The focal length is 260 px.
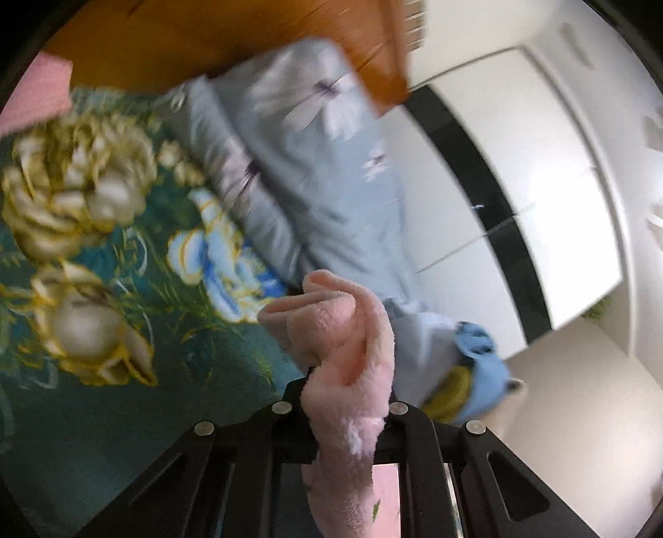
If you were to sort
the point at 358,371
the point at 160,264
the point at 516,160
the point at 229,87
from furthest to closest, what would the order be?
1. the point at 516,160
2. the point at 229,87
3. the point at 160,264
4. the point at 358,371

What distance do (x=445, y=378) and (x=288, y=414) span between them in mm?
349

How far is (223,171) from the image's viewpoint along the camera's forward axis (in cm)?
30.9

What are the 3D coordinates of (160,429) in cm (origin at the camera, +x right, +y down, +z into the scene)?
(-13.4, 10.7, 13.9)

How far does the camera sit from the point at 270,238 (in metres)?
0.35

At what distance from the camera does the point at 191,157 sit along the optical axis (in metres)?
0.30

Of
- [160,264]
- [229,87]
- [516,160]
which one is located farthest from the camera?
[516,160]

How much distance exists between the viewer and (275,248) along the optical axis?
35.8 cm

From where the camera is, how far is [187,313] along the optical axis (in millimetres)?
219

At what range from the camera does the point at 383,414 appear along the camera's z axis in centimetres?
7.1

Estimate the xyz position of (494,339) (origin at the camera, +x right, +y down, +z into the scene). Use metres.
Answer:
(1.247, 0.386, 1.681)

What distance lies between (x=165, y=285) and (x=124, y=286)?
0.05m

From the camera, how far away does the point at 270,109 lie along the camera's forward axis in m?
0.31

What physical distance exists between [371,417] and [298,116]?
0.40m

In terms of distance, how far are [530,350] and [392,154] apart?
3.04 meters

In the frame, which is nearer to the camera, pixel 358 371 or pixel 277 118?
pixel 358 371

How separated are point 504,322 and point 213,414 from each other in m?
2.01

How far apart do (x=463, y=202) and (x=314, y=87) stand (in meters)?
1.45

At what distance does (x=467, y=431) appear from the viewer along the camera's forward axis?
6.3 cm

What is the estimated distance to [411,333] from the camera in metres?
0.38

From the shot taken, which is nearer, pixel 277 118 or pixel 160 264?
pixel 160 264

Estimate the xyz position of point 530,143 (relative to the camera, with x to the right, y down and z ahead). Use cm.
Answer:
(134.2, -100.5, 113.4)

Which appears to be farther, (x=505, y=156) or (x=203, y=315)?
(x=505, y=156)
